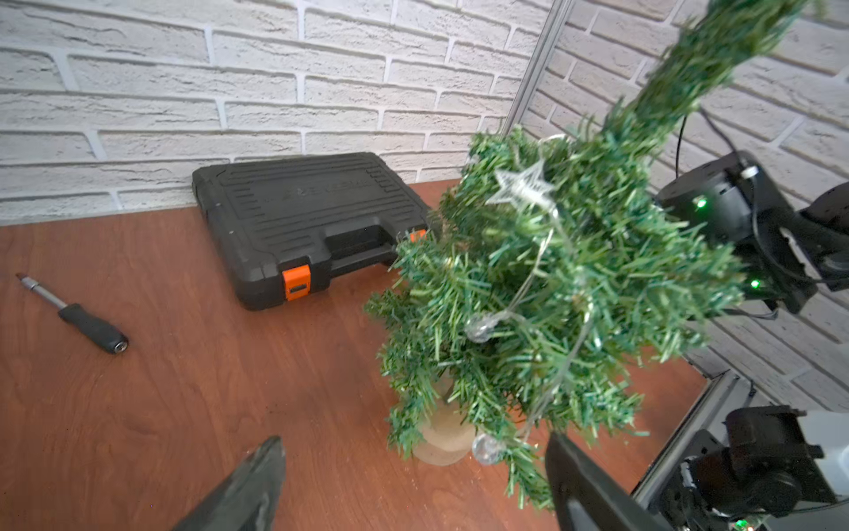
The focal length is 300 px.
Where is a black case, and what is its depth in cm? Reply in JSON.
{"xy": [323, 213], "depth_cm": 48.3}
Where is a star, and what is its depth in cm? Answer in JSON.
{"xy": [523, 190], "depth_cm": 15.1}
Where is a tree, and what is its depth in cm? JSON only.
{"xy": [623, 273], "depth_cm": 15.1}
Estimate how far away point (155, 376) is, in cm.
34.4
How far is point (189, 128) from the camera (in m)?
0.500
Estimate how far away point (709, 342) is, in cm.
61.6
